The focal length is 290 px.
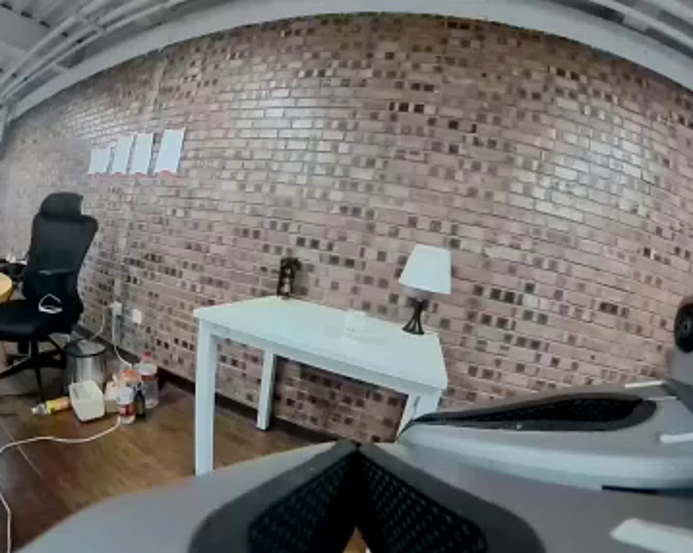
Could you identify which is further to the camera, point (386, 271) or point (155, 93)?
point (155, 93)

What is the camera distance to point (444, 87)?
127.7 centimetres

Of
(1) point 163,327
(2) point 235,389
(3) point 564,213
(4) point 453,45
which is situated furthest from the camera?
(1) point 163,327

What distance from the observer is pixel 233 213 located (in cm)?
157.3

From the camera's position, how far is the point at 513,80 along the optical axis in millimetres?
1188

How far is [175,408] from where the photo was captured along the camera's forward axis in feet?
4.868

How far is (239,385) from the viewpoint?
1.581 meters

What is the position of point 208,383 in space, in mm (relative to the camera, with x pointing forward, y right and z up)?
(951, -501, -380)

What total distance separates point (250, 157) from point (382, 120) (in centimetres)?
73.5

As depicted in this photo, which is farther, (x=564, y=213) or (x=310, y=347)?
(x=564, y=213)

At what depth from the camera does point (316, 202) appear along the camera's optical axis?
144.3 centimetres

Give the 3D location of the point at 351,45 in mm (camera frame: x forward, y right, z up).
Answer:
(1396, 21, 1275)

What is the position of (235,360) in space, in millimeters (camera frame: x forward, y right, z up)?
(1582, -646, -480)

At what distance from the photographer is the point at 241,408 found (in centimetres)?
157.2

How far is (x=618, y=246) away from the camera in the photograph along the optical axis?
1.066 meters

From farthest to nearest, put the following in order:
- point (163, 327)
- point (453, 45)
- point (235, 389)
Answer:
point (163, 327), point (235, 389), point (453, 45)

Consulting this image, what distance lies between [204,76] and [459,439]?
91.07 inches

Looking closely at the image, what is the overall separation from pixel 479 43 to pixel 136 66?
253.3 cm

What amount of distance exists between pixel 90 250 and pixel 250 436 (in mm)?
2012

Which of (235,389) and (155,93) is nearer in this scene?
(235,389)

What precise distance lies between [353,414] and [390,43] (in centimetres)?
197.1

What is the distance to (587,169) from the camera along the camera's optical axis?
3.626ft

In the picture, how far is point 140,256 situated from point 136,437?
3.920ft
